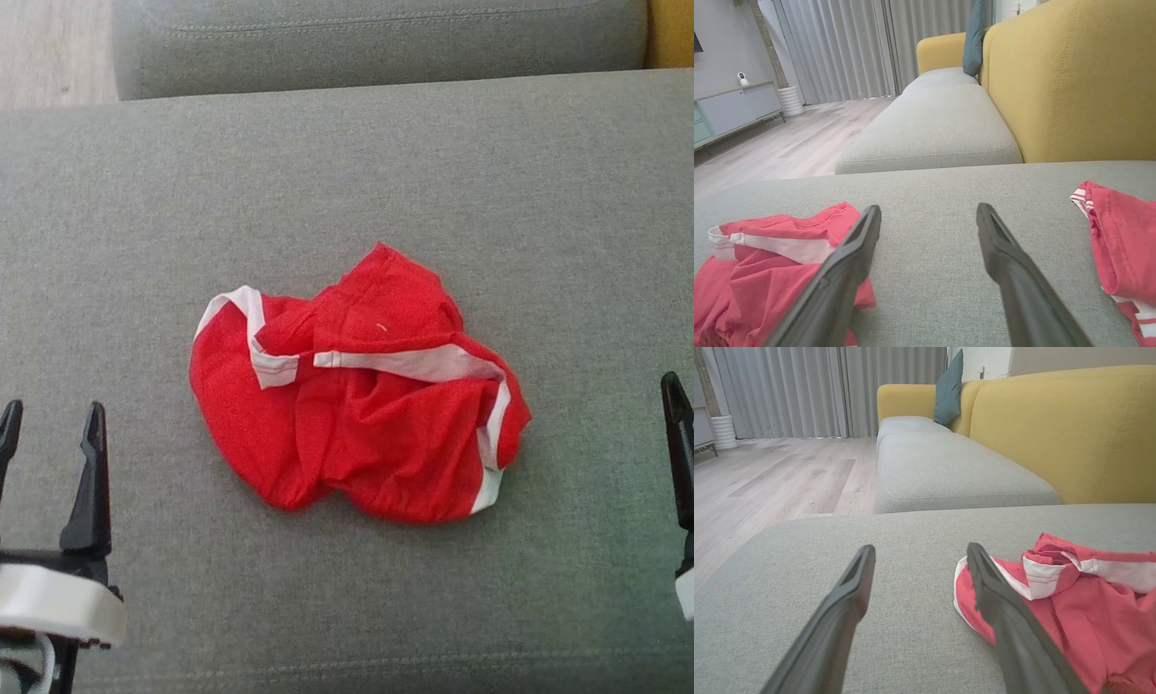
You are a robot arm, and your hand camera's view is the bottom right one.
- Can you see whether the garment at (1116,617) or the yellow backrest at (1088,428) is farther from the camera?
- the yellow backrest
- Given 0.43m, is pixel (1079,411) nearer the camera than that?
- no
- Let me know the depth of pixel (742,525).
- approximately 1.142m
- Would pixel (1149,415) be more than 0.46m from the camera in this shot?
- yes
